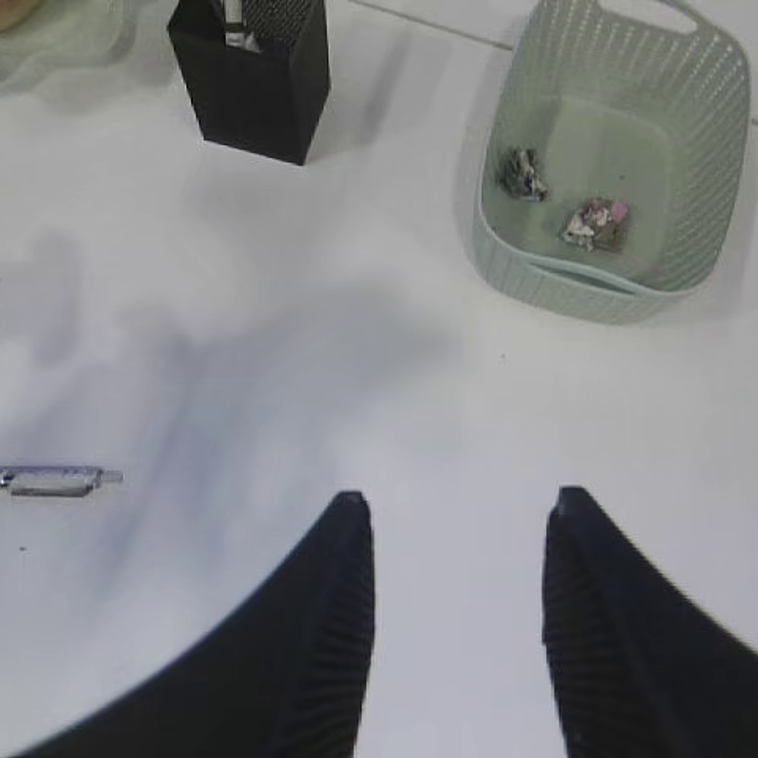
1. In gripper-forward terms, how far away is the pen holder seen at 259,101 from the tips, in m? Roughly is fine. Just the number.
0.41
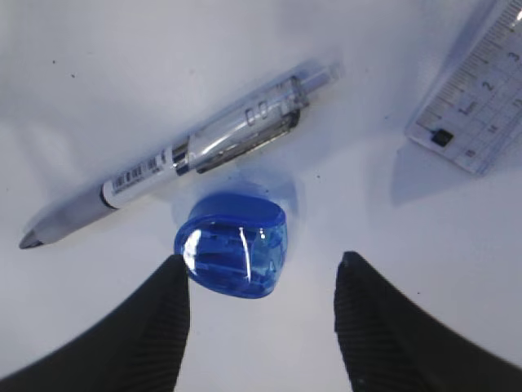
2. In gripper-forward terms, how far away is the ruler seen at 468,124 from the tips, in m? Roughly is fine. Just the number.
0.02
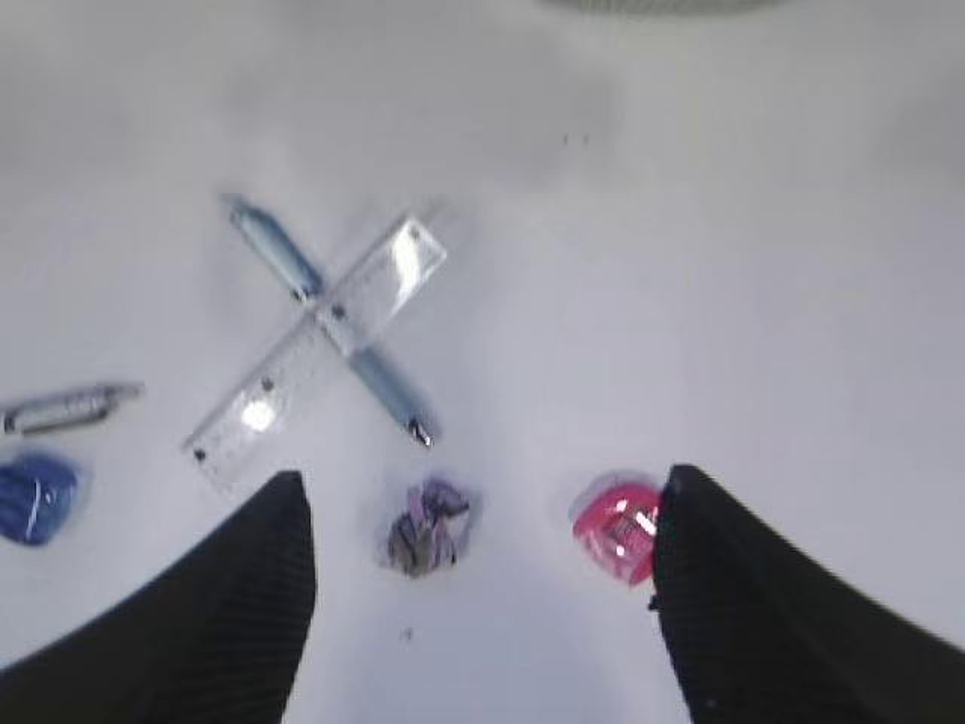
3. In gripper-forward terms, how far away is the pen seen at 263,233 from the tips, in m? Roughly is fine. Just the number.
0.22
